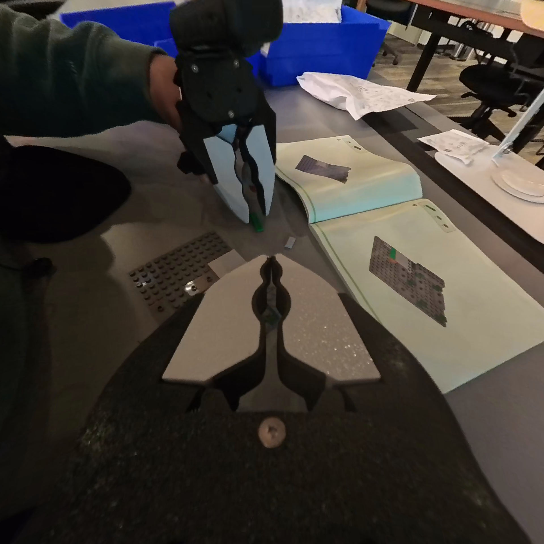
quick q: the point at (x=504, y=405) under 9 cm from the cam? no
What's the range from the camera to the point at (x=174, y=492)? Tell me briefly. I'd estimate 4.1 cm.
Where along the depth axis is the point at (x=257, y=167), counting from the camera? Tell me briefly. It's about 24.7 cm away.
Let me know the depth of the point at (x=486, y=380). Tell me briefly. Around 18.6 cm.
